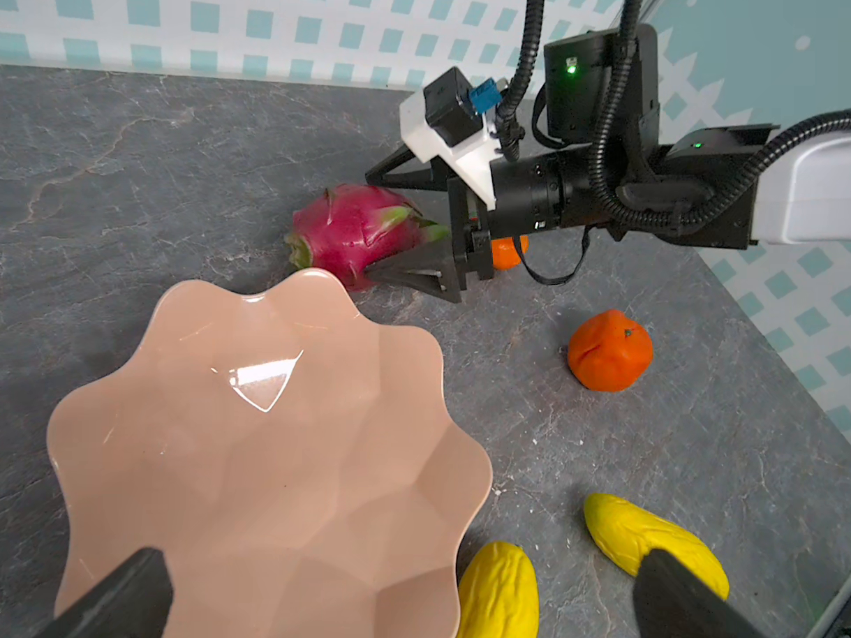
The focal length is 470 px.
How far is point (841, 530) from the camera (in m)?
0.51
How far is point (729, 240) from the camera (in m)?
0.30
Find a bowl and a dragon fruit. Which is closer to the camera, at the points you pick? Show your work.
Bowl: pixel (272, 451), depth ≈ 33.2 cm
Dragon fruit: pixel (360, 225), depth ≈ 37.1 cm
Depths: 33.2 < 37.1
Closer to the camera: bowl
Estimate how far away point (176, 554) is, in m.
0.27
